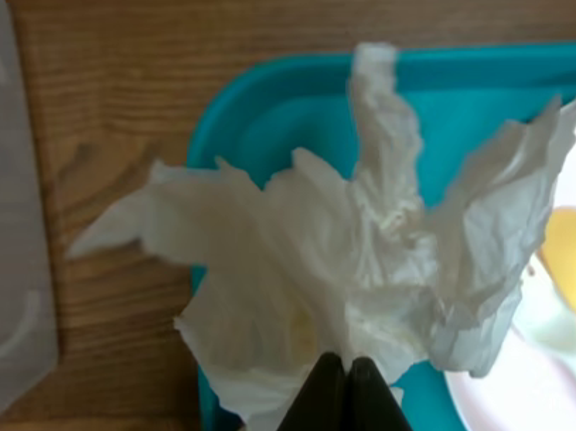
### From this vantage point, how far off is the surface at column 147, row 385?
8.3 inches

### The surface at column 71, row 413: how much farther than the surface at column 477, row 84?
1.3 inches

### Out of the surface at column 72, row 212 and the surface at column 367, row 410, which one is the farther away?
the surface at column 72, row 212

